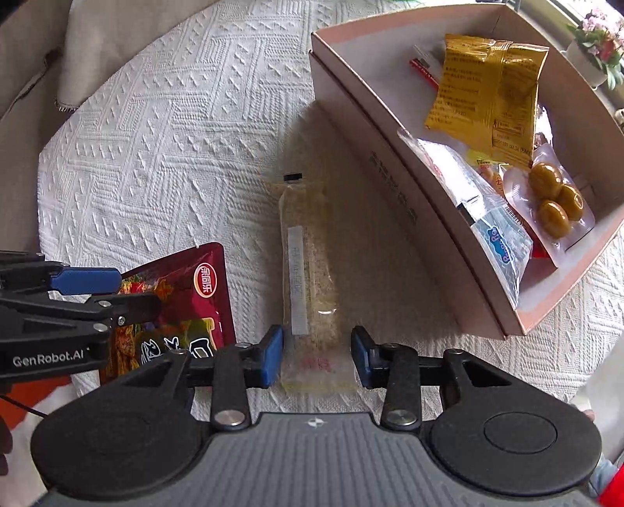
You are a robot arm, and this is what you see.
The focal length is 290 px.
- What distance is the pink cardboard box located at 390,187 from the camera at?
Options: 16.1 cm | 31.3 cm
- 16.1 cm
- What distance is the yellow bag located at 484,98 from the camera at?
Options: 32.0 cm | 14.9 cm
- 14.9 cm
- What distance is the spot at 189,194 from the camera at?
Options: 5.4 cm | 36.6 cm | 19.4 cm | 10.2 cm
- 19.4 cm
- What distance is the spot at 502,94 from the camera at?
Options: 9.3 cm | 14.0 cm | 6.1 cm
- 14.0 cm
